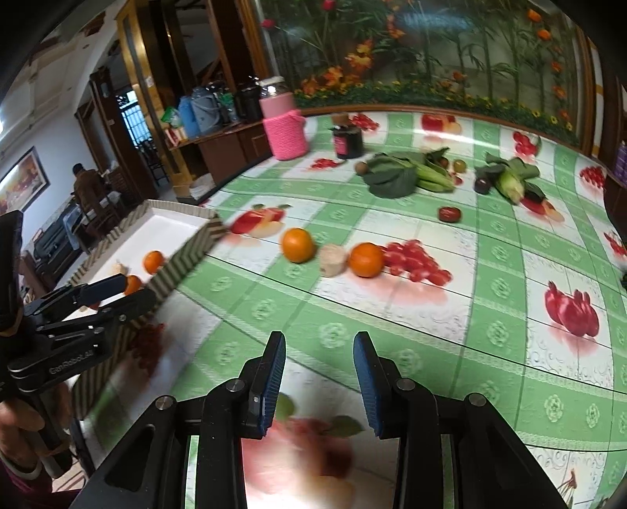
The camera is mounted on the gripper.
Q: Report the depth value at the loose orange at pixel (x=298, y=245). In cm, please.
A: 22.7 centimetres
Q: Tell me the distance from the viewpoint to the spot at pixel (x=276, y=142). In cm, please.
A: 44.4 centimetres
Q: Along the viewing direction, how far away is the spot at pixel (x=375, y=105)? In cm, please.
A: 94.6 centimetres
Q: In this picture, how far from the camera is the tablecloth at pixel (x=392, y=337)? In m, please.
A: 0.170 metres
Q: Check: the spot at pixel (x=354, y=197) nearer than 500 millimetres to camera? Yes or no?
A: yes
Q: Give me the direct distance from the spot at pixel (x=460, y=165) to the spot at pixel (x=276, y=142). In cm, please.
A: 36.0 centimetres
